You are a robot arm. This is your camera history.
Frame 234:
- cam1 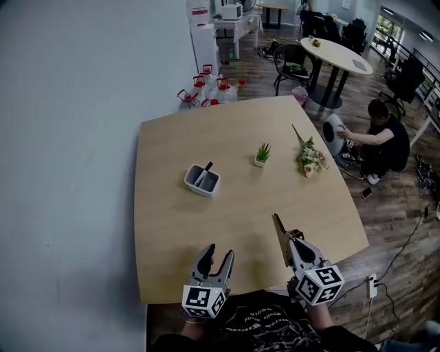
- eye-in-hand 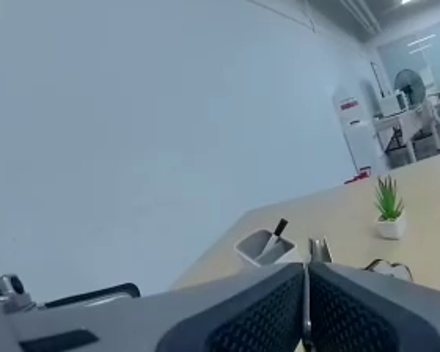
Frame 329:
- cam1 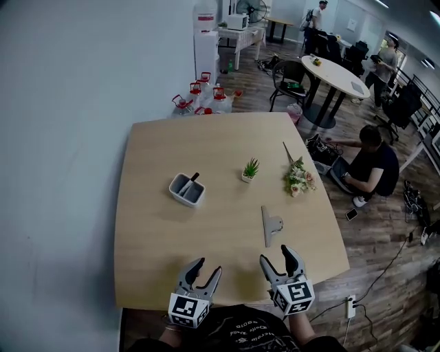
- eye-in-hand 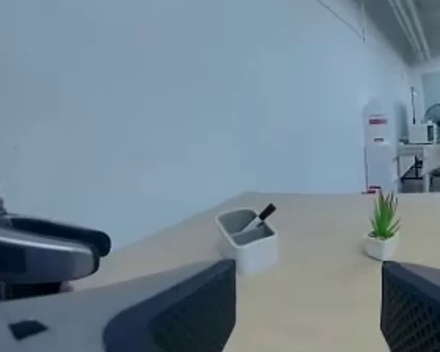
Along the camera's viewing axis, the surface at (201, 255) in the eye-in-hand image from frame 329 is fifty-seven centimetres out.
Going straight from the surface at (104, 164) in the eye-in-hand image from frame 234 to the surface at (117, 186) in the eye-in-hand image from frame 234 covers nine centimetres.
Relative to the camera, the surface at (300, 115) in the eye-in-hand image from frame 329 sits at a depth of one hundred forty-eight centimetres.
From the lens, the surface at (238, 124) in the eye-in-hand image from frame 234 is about one hundred thirty-one centimetres away.
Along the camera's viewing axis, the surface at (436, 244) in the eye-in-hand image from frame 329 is thirty-five centimetres out.
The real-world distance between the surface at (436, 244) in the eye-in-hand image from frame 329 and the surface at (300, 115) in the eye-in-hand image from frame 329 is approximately one hundred twenty-seven centimetres.
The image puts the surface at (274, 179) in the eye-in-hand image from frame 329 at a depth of one hundred thirty-four centimetres.
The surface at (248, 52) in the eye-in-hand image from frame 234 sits one hundred fifty-three centimetres from the camera.
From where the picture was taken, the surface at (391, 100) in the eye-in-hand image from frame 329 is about three hundred two centimetres away.
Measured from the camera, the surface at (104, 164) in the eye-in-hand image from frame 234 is eighty-five centimetres away.
